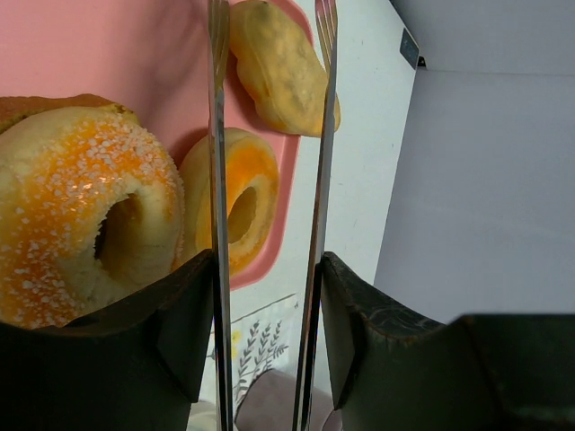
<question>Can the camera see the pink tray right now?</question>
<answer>yes</answer>
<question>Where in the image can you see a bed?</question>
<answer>The camera can't see the bed from here.</answer>
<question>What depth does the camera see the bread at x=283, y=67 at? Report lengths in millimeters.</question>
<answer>222 mm</answer>
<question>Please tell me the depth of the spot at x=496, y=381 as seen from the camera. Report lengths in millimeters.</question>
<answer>32 mm</answer>
